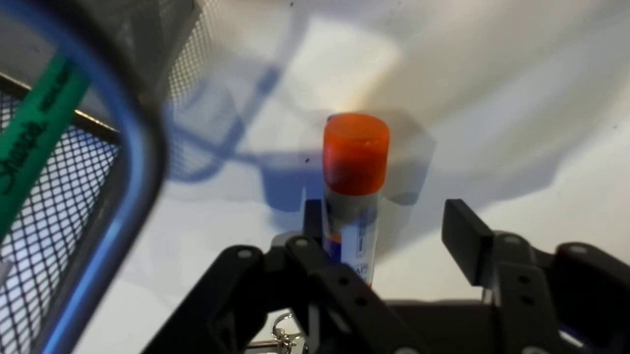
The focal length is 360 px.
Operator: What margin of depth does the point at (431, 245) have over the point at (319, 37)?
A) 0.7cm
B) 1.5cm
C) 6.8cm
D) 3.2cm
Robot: C
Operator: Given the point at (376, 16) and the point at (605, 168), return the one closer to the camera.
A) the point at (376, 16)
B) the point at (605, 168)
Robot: A
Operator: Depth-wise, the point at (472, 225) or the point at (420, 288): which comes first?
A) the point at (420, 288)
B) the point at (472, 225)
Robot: B
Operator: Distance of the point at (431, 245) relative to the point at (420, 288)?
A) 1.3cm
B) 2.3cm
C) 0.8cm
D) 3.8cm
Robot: D
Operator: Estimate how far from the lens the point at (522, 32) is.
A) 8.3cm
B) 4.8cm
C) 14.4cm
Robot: C
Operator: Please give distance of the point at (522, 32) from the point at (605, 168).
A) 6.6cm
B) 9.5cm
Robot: B
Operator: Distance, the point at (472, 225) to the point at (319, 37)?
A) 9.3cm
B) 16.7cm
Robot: A
